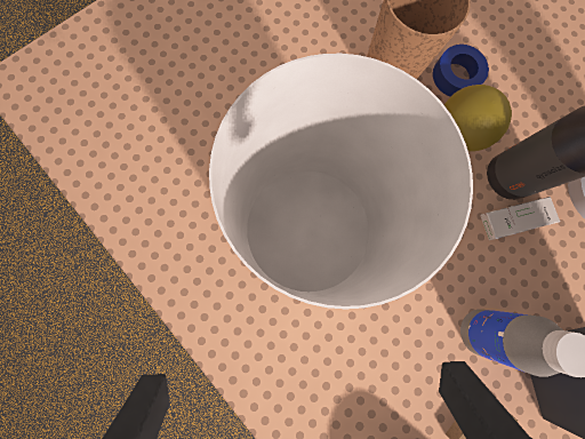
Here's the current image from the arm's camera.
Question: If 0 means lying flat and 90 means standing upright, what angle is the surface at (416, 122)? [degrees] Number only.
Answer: 90

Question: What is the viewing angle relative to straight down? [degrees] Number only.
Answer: 11

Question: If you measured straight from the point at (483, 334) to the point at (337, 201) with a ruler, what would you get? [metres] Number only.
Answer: 0.18

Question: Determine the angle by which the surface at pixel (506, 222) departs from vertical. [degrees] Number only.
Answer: 90

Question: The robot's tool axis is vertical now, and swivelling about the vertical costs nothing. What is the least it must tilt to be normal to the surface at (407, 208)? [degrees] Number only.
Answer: 90

